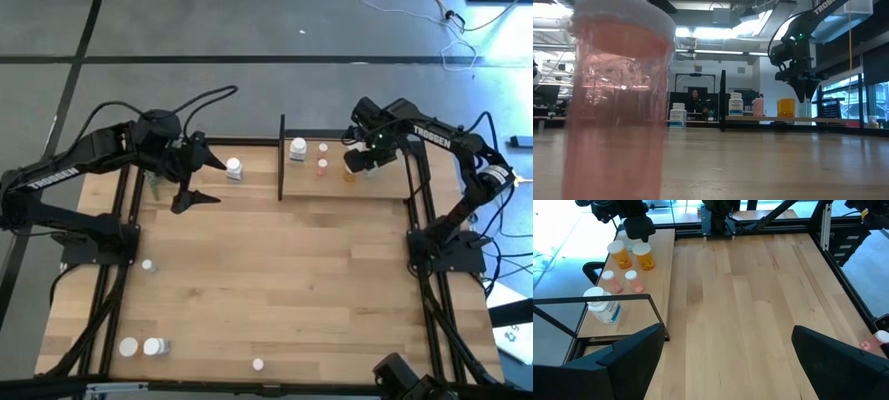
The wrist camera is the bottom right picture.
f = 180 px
The distance separating the larger white labelled bottle at (602, 306) from the fingertips is 0.352 m.
